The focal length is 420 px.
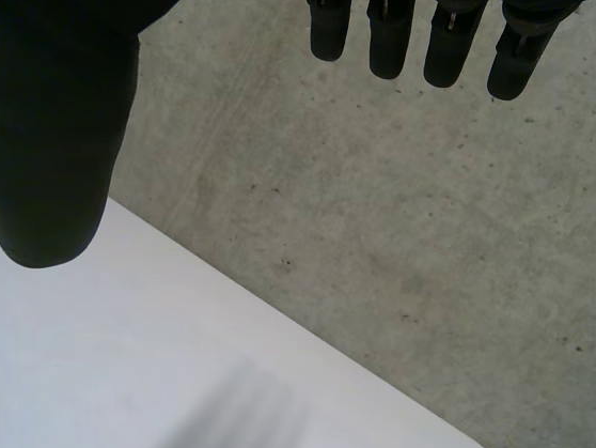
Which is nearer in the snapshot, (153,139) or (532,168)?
(532,168)

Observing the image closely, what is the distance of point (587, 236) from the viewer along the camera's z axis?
1.898 ft

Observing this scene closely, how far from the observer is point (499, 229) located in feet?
1.985

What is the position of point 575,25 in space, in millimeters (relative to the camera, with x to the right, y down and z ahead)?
(374, -268, 552)

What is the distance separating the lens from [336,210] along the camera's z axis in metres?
0.657

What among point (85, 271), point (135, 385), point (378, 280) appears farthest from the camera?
point (378, 280)

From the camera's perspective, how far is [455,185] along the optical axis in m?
0.612

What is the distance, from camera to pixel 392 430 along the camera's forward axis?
0.547 m

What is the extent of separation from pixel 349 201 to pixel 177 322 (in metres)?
0.307

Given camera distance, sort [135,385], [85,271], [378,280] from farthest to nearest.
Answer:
[378,280] → [85,271] → [135,385]

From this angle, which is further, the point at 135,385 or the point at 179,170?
the point at 179,170

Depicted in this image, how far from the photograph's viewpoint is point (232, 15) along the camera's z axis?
0.660m

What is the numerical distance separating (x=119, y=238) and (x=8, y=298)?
0.227m

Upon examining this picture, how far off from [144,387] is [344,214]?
14.94 inches

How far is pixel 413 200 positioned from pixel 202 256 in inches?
14.16

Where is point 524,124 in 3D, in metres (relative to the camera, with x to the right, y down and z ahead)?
(0.320, -0.140, 0.581)

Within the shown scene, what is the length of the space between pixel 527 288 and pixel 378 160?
0.288 meters

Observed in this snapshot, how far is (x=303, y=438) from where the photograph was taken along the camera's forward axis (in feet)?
1.441

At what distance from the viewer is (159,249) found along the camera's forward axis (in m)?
0.665

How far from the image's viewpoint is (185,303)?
1.839ft

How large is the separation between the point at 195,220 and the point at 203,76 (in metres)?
0.235

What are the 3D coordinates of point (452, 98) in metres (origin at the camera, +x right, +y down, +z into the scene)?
(0.223, -0.180, 0.599)
